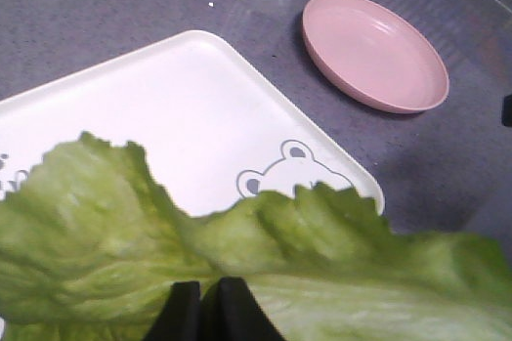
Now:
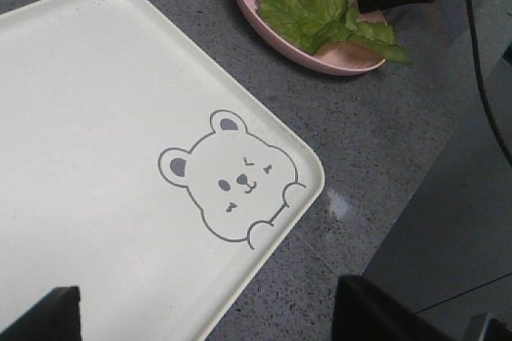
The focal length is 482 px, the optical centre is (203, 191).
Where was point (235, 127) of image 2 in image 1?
[303, 155]
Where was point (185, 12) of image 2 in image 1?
[261, 56]
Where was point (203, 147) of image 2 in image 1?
[275, 170]
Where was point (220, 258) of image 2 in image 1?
hidden
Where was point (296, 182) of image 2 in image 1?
hidden
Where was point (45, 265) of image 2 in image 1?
hidden
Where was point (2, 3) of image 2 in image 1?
[115, 48]
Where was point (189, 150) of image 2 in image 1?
[262, 173]
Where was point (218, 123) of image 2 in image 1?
[288, 151]
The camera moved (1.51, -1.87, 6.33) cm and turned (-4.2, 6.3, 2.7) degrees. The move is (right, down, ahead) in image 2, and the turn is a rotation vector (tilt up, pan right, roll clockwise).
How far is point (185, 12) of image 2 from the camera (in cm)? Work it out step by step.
Same point in image 1: (261, 56)
Lens distortion: small
Without the rotation = (261, 56) rotated by (4.2, -6.3, -2.7) degrees = (201, 17)
Parallax in x = 201 - 185 = 16 px
Pixels from centre = 201 - 203 = -2 px
Depth = (focal length · move right - pixels from centre · move ahead) / parallax = (482 · 1.51 - (-2) · 6.33) / 16 = (727.82 - (-12.66)) / 16 = 740.48 / 16 = 46.3 cm
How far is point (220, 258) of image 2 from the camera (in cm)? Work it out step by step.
Same point in image 1: hidden, so can't triangulate
Depth by eye ≈ 33.2 cm
